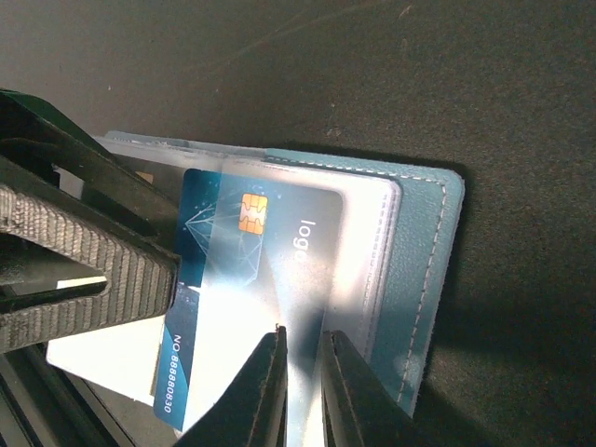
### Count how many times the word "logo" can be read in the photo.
Just once

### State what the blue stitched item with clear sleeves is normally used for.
It is normally used for storing and carrying cards.

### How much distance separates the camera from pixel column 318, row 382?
97 mm

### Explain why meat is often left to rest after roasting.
Resting helps the meat hold on to its juices when it is sliced.

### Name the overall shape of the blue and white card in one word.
Rectangle

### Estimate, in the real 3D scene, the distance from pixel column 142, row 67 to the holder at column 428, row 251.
151 mm

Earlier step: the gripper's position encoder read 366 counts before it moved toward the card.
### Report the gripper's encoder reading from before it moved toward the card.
The encoder read 366 counts.

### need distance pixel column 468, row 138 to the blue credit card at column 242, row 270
69 mm

